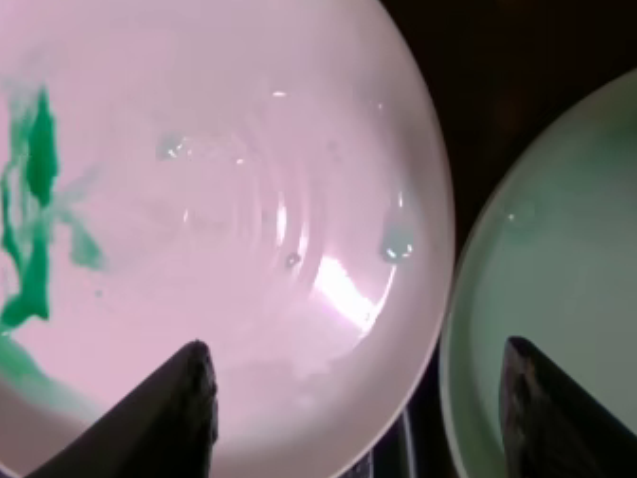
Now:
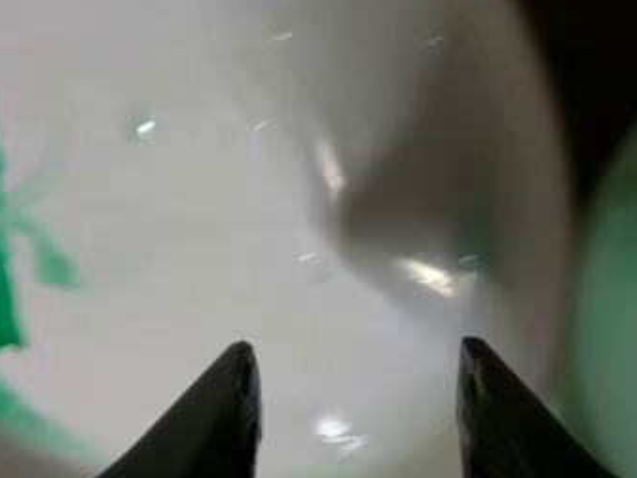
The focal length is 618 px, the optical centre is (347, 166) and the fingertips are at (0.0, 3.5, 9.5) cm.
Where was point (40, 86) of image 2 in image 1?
[96, 114]
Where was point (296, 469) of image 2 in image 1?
[255, 421]
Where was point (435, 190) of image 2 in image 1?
[370, 209]
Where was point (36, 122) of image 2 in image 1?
[89, 140]
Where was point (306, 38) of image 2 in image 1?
[296, 97]
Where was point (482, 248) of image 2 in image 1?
[405, 253]
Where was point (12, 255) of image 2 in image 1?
[52, 240]
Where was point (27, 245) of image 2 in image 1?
[67, 233]
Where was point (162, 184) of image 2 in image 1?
[177, 193]
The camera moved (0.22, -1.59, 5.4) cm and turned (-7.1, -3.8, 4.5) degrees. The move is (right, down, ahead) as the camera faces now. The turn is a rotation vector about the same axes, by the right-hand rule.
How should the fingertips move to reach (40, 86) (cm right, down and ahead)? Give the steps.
In image 1: (96, 114)
Lens distortion: small
Corrected for the turn = (96, 114) rotated by (7.1, 3.8, -4.5) degrees = (133, 56)
Shift in x = 133 - 40 = 93 px
Pixels from centre = 133 - 347 = -214 px
Depth = (focal length * move right - pixels from centre * move ahead) / shift = (618 * 0.22 - (-214) * 5.4) / 93 = (135.96 - (-1155.6)) / 93 = 1291.56 / 93 = 13.9 cm
Right of the camera = (x - centre x) * depth / focal length = (40 - 347) * 13.9 / 618 = -6.9 cm
Down from the camera = (y - centre y) * depth / focal length = (86 - 166) * 13.9 / 618 = -1.8 cm
Offset = (right, down, depth) - fingertips = (-6.9, -1.8, 13.9) - (0.0, 3.5, 9.5) = (-6.9, -5.3, 4.4) cm
Between the fingers? no
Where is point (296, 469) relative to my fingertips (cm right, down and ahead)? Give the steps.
In image 1: (255, 421)
Lens distortion: small
Corrected for the turn = (255, 421) rotated by (7.1, 3.8, -4.5) degrees = (316, 339)
Shift in y = 339 - 469 = -130 px
Pixels from centre = 339 - 166 = 173 px
Depth = (focal length * move down - pixels from centre * move ahead) / shift = (618 * (-1.59) - 173 * 5.4) / (-130) = (-982.62 - 934.2) / (-130) = -1916.82 / (-130) = 14.7 cm
Right of the camera = (x - centre x) * depth / focal length = (296 - 347) * 14.7 / 618 = -1.2 cm
Down from the camera = (y - centre y) * depth / focal length = (469 - 166) * 14.7 / 618 = 7.2 cm
Offset = (right, down, depth) - fingertips = (-1.2, 7.2, 14.7) - (0.0, 3.5, 9.5) = (-1.2, 3.7, 5.2) cm
Between the fingers? no
